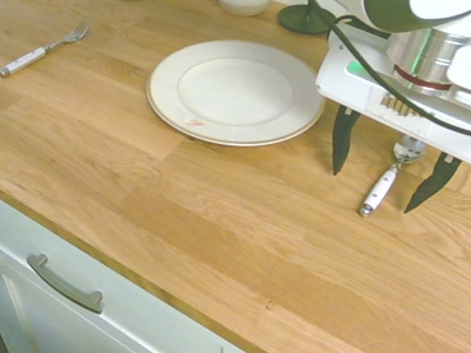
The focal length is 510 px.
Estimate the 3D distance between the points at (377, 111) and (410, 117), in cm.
3.3
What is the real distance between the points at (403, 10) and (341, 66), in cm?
16.9
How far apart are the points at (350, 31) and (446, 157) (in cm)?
15.5
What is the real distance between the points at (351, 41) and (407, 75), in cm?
6.5
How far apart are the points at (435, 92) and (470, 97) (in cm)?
2.9
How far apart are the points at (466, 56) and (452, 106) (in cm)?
6.3
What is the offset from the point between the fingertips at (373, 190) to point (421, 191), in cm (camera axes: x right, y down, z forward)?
3.0, -0.7, -5.2
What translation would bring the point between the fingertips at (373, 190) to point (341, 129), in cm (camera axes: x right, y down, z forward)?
-4.2, -7.1, -1.7
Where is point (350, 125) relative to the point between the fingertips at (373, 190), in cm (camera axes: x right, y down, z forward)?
-3.6, -7.5, -2.7
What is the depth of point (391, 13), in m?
0.36
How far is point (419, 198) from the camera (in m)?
0.53
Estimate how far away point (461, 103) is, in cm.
45.7
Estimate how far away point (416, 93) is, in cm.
48.3
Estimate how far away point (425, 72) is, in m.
0.44
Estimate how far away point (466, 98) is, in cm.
44.2
